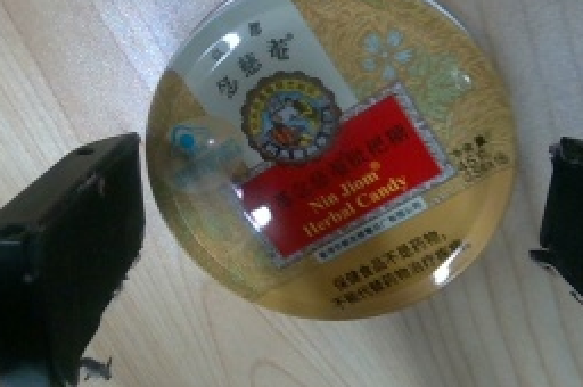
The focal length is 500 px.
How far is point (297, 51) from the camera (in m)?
0.093
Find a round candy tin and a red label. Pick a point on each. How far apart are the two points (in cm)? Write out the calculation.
Round candy tin: at (331, 130), depth ≈ 9.6 cm
Red label: at (301, 201), depth ≈ 10.0 cm
Offset across the image ≈ 1.5 cm
Depth offset = 10.0 - 9.6 = 0.4 cm
Total distance = √(offset across the image² + depth offset²) = √(1.5² + 0.4²) = 1.6 cm
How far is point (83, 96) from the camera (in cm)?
11.9
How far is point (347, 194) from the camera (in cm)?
9.9
